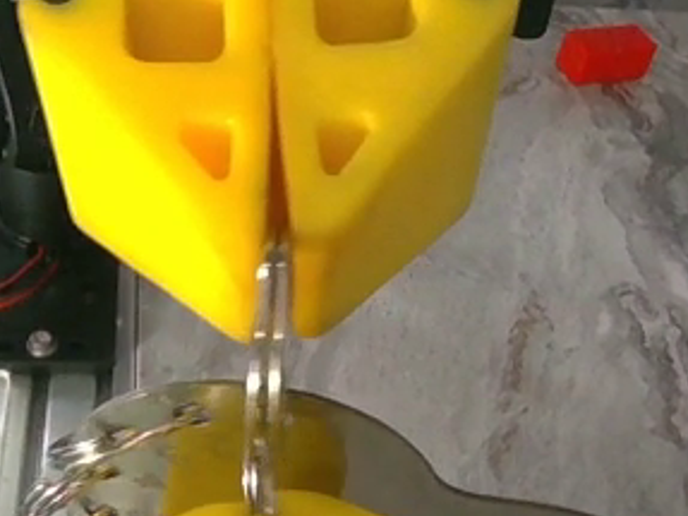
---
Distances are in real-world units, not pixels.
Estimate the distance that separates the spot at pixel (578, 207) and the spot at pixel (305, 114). 527 millimeters
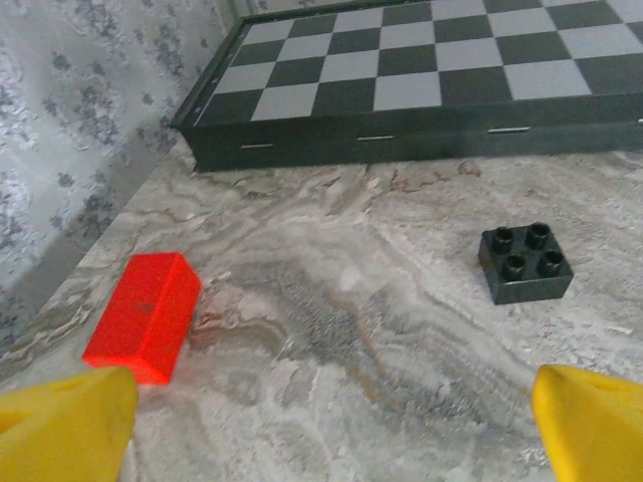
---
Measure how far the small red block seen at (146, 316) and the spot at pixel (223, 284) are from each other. 49 millimeters
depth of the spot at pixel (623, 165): 229 millimeters
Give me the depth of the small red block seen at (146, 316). 183 millimeters
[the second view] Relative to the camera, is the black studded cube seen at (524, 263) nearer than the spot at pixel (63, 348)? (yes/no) yes
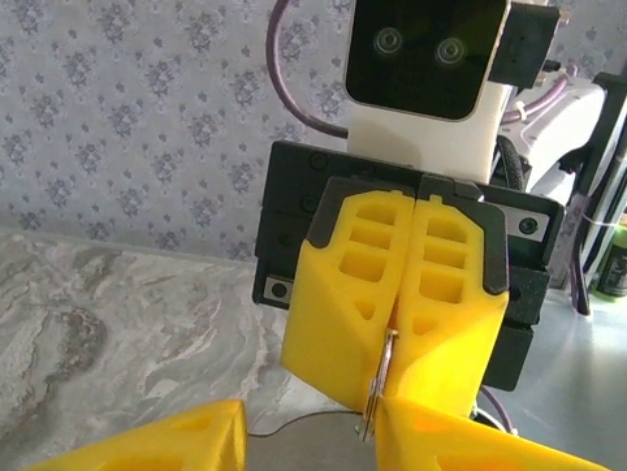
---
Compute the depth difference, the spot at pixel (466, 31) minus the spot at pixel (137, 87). -544 millimeters
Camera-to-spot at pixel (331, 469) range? 459 millimeters
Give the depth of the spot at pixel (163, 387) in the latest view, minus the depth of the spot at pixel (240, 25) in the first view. 430 millimeters
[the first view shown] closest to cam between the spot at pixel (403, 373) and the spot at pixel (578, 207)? the spot at pixel (403, 373)
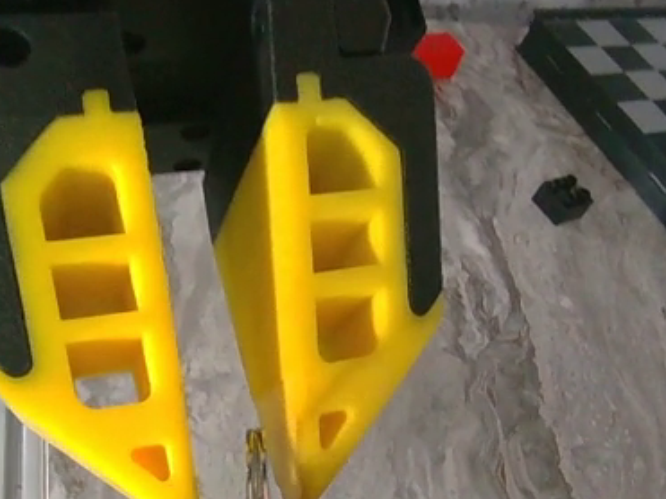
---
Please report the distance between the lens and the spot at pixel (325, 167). 114 millimeters
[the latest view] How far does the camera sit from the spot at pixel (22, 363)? 90 millimeters
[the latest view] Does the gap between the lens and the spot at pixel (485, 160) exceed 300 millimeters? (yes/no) yes
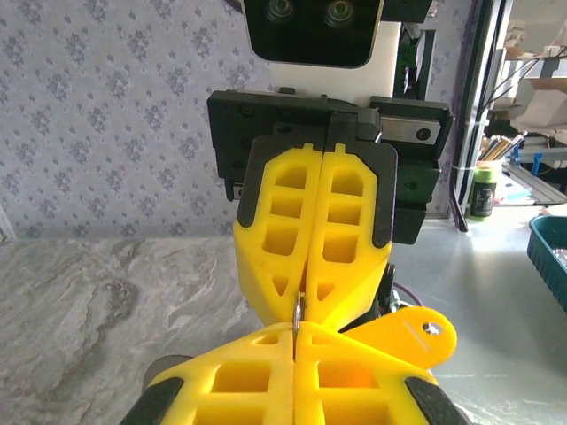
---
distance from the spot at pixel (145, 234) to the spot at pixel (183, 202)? 132 millimeters
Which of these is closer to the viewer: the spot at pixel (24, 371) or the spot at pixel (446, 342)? the spot at pixel (446, 342)
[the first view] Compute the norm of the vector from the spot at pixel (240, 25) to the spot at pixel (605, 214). 530 millimeters
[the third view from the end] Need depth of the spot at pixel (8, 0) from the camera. 643 millimeters
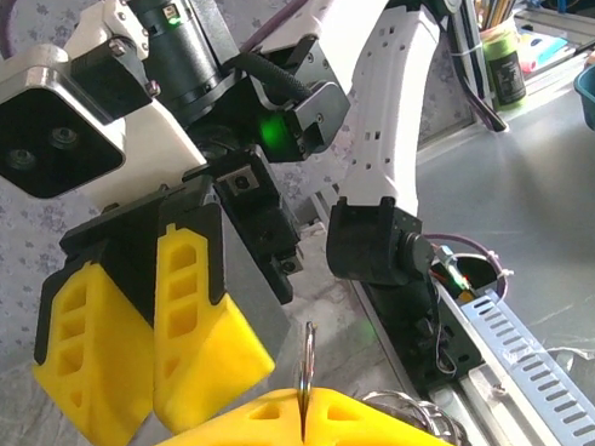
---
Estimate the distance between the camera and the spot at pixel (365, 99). 458 millimeters
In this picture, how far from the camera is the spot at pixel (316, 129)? 296 millimeters
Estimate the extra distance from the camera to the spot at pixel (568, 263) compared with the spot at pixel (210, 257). 328 millimeters
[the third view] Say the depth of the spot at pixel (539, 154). 369 millimeters
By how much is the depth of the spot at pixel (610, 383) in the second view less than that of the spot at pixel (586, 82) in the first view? 606 millimeters
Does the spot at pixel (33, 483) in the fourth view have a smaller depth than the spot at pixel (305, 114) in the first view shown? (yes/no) no
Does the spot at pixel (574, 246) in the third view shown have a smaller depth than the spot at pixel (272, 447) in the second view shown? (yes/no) no
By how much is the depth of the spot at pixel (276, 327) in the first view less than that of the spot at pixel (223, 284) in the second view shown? 135 millimeters
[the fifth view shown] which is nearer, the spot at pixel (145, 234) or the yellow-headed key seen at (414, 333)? the yellow-headed key seen at (414, 333)
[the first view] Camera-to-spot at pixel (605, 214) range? 592 millimeters
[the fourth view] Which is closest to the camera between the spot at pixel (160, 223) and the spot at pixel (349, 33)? the spot at pixel (349, 33)
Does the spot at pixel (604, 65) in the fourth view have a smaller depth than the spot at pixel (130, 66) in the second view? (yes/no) no
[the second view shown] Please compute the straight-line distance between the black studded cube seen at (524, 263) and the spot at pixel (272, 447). 134 millimeters
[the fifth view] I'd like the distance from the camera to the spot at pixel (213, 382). 67 millimeters
